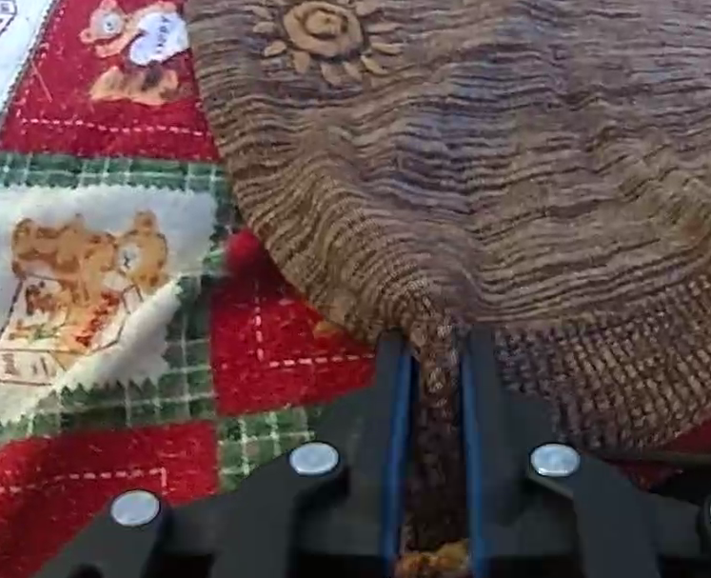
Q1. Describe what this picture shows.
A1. A black two-fingered gripper is pinching the edge of a brown knitted item with a sun-like flower decoration, which lies on a red, green and white patchwork cloth printed with teddy bears.

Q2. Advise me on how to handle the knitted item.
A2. Grip a fold of it firmly but gently, and lift it slowly so the knit doesn't snag or stretch.

Q3. distance camera the brown knit sweater seen at x=507, y=81
Report lengths in centimetres.
A3. approx. 19.9 centimeters

Q4. Which one's further back, point x=195, y=562 or point x=189, y=100?
A4. point x=189, y=100

